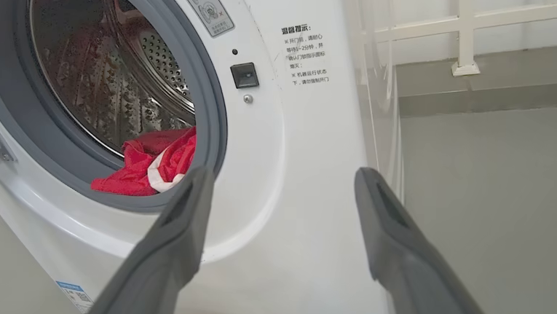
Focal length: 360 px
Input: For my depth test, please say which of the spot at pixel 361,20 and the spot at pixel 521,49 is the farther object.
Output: The spot at pixel 521,49.
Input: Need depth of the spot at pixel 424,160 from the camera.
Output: 849 millimeters.
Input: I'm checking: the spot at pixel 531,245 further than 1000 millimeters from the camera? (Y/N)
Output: N.
